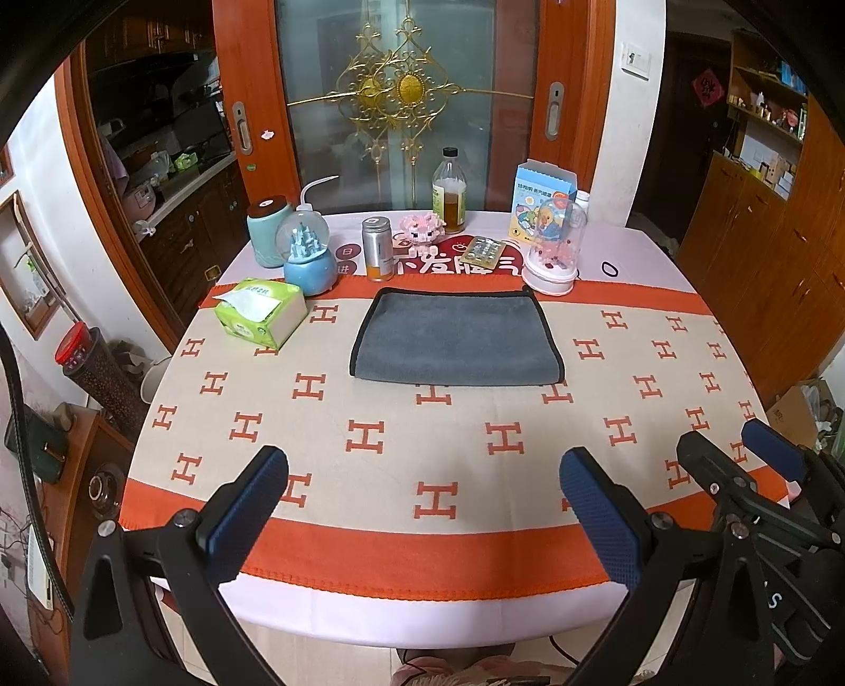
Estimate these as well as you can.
- Would the green tissue pack at (262, 312) sit on the right once the photo is rotated through 180 degrees? Return JSON.
- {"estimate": "yes"}
- If the blister pack at (484, 251) were in the middle of the frame, which direction, right or left, would the camera turn to put the green tissue pack at (262, 312) there instead? Return JSON.
- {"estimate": "left"}
- Someone behind the camera is looking at the bottle at (449, 193). Which way should they turn their head to see the snow globe, right or left? Return JSON.
- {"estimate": "left"}
